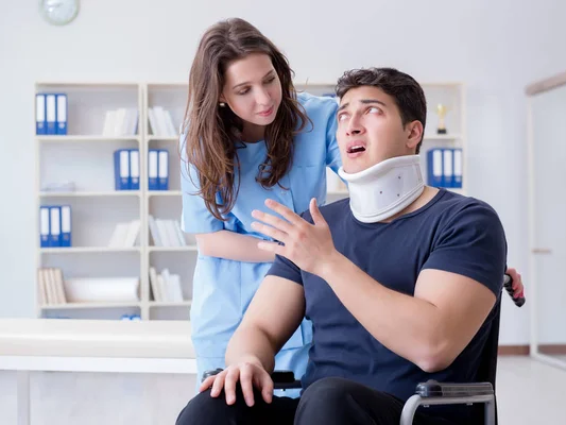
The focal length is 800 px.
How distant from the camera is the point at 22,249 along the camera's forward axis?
17.2 feet

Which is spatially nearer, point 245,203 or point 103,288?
point 245,203

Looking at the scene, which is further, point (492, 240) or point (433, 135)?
point (433, 135)

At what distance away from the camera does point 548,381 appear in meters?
4.53

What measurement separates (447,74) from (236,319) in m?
3.79

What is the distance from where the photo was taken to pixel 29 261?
17.2 feet

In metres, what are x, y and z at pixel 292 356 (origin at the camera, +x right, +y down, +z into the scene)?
(0.02, 0.35, 1.94)

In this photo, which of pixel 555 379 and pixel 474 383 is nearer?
pixel 474 383

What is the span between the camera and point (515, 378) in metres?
4.62

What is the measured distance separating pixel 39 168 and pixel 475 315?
4.25m

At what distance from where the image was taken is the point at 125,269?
5250 millimetres

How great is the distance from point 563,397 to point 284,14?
295 centimetres

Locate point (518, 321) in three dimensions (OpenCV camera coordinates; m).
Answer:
(1.61, 0.74, 5.45)

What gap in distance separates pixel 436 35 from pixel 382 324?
14.3ft

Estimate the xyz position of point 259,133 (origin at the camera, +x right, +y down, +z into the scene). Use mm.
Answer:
(-58, -197, 1984)

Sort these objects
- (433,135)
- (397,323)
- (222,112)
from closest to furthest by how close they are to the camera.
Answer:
1. (397,323)
2. (222,112)
3. (433,135)

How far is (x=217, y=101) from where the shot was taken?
6.01 ft

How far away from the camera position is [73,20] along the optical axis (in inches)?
205

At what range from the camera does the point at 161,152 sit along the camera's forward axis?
4997mm

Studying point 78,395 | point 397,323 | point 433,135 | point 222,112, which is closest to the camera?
point 397,323

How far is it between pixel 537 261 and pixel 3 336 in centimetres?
385

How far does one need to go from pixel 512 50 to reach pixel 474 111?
49 cm

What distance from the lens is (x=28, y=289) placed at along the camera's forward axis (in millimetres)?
5256
